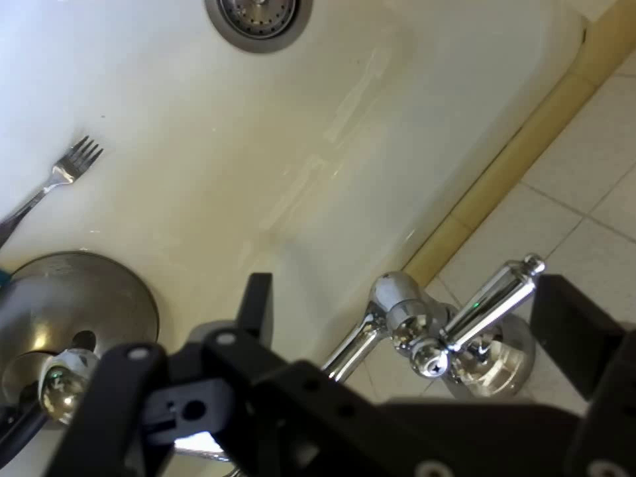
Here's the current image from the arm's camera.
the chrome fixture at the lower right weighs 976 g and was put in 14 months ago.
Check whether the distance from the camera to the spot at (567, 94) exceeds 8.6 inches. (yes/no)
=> yes
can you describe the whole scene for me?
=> it's a view down into a white sink with some yellowish staining, with a metal drain at the top and a fork and a round metal item on the left. a chrome faucet with a lever handle sits at the lower right, next to pale tiles with a yellow tile edge. black gripper parts cover much of the bottom of the view.
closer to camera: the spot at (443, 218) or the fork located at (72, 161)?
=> the spot at (443, 218)
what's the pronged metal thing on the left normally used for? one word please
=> eating
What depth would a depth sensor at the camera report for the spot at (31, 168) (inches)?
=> 21.0 inches
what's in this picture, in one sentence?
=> a white sink seen from above with a fork, a round metal item and a chrome faucet, partly blocked by a black gripper.
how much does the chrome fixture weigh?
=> 976 g
